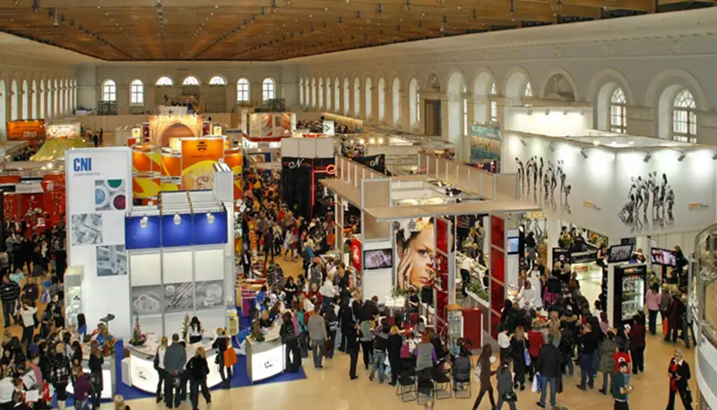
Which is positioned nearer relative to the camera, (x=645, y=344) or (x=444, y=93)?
(x=645, y=344)

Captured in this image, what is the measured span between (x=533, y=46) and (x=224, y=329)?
16286 millimetres

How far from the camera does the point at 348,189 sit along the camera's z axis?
16.8 m

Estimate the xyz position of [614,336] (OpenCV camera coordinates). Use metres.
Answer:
(3.39, 1.74, 11.37)

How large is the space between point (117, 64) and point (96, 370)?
48.6m

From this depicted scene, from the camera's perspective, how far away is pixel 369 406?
37.3 ft

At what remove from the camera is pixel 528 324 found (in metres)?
12.9

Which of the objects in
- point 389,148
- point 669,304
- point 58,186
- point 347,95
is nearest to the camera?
point 669,304

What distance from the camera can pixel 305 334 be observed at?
13.3 metres

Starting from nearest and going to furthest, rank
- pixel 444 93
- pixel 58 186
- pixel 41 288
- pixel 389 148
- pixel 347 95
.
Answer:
pixel 41 288
pixel 58 186
pixel 389 148
pixel 444 93
pixel 347 95

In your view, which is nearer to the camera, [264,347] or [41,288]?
[264,347]

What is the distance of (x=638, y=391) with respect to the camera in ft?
38.6

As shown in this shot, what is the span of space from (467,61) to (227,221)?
18970 mm

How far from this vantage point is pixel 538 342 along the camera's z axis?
11.7 metres

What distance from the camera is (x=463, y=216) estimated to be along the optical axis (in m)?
19.3

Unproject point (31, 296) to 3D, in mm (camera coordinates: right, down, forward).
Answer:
(-5471, 1531, 14383)

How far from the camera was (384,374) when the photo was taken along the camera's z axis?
484 inches

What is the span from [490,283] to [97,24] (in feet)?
40.1

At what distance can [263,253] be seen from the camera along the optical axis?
20.8m

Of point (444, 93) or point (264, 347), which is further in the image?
point (444, 93)

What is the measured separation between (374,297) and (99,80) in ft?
161

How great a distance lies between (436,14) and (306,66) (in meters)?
42.6

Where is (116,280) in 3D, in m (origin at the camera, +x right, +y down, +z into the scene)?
(-3.99, 1.24, 14.12)
